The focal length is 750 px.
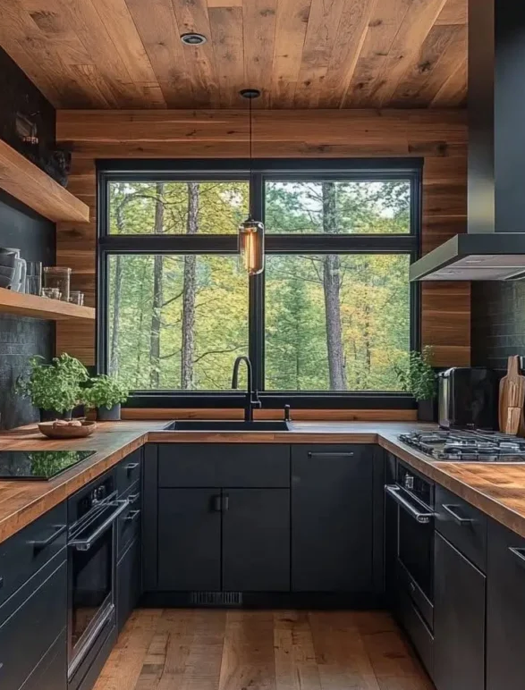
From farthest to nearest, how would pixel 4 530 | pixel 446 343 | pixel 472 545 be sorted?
pixel 446 343, pixel 472 545, pixel 4 530

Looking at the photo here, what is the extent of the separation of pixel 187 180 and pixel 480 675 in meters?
3.22

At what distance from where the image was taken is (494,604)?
1951 millimetres

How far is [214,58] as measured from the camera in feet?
11.8

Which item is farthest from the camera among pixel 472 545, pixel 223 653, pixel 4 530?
pixel 223 653

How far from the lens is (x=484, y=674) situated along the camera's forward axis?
6.66 feet

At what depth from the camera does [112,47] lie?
3451 millimetres

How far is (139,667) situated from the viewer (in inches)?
116

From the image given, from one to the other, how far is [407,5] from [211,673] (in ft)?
9.08

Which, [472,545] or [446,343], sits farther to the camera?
[446,343]

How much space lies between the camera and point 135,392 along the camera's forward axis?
436 centimetres

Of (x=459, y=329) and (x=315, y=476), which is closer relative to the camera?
(x=315, y=476)

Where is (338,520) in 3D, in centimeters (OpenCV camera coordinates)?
(36, 83, 356)

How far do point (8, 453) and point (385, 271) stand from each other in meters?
2.51

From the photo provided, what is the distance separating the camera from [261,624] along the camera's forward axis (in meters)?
3.42

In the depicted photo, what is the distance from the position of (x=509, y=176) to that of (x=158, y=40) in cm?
166

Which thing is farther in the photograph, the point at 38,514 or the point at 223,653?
the point at 223,653

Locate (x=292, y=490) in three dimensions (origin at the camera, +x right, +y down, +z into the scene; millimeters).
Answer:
(140, 692, 3562)

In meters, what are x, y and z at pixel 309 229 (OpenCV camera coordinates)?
(0.27, -0.68, 4.42)

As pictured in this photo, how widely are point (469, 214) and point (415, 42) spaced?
2.91 feet

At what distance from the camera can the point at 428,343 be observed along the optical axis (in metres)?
4.30

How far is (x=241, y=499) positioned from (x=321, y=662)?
855 mm

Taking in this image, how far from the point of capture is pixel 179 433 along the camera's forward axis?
11.7 ft
